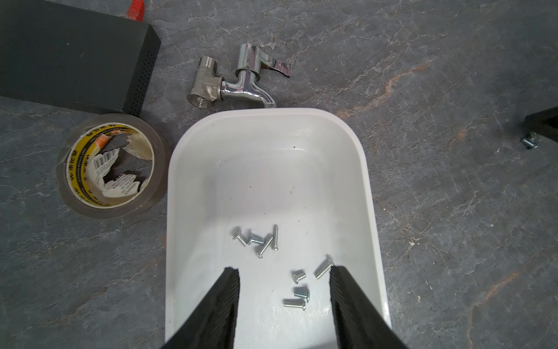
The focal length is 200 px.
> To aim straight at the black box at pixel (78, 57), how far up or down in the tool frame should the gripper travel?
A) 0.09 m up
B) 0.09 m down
A) 0.09 m up
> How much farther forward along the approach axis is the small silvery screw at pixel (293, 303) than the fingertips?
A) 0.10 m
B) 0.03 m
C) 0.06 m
C) 0.06 m
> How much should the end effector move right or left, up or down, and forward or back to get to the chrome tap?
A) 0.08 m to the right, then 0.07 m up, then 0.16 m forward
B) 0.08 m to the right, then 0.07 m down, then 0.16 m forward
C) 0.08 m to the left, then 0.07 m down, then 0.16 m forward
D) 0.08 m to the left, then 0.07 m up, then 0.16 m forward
D) 0.08 m to the left, then 0.07 m up, then 0.16 m forward
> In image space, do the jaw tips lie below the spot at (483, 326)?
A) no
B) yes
A) no
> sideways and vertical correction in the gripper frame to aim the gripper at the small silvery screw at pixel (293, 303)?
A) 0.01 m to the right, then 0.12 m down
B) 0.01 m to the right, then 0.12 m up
A) 0.01 m to the right, then 0.12 m down
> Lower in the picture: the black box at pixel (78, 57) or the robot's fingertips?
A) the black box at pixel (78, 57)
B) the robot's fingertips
B) the robot's fingertips
